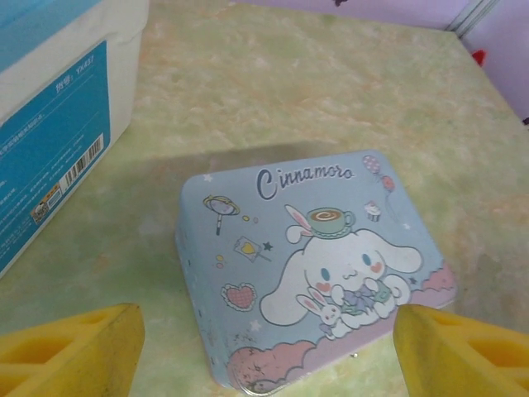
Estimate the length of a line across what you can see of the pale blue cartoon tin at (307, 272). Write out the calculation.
Physical size: about 12.6 cm
Opposite edges: (256, 167), (346, 353)
Size in the image = sqrt((346 - 256)^2 + (353 - 167)^2) = 207 px
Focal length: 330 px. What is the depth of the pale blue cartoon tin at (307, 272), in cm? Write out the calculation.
Distance from the camera = focal length * physical size / size in the image = 330 * 12.6 / 207 = 20.1 cm
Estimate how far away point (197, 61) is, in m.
0.360
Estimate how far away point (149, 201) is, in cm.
26.5
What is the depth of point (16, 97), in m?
0.129
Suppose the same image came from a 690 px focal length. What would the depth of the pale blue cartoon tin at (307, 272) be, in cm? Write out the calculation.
Distance from the camera = focal length * physical size / size in the image = 690 * 12.6 / 207 = 42.0 cm
